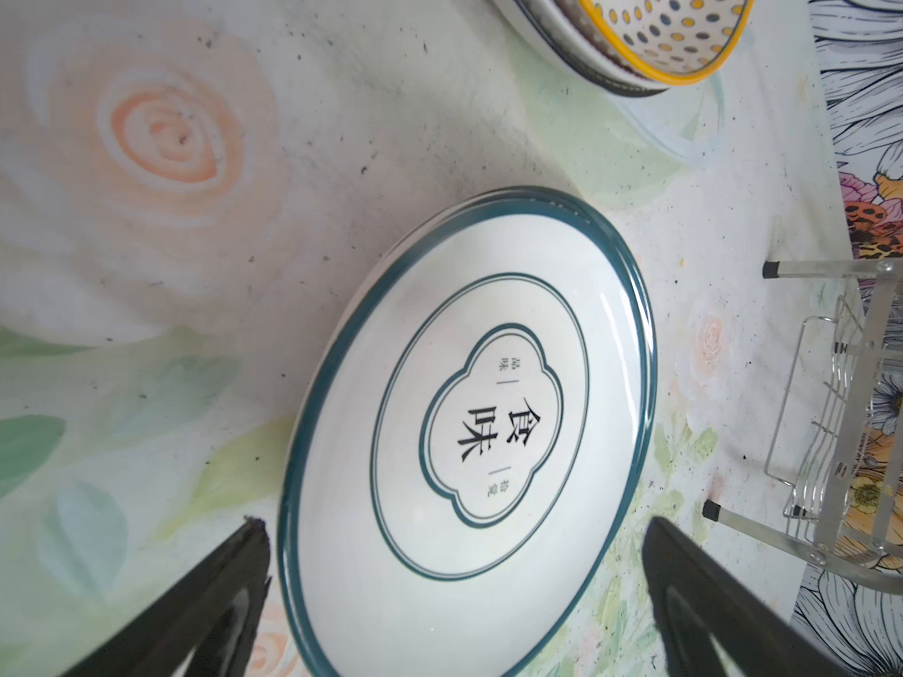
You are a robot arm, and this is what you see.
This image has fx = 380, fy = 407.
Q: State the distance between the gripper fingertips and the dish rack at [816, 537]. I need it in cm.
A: ~37.4cm
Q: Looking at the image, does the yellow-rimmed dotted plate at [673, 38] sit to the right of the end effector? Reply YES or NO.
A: YES
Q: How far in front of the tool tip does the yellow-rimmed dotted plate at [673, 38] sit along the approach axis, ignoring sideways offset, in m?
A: ~0.160m
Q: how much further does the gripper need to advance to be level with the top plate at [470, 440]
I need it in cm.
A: ~5.9cm
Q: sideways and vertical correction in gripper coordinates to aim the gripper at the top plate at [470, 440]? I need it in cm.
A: 0.6cm right and 2.2cm down
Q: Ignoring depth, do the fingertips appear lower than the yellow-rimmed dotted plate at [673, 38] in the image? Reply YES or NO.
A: YES
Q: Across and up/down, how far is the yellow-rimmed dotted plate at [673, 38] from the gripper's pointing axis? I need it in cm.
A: 10.7cm right and 12.1cm up
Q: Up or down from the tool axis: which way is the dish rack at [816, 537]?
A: down
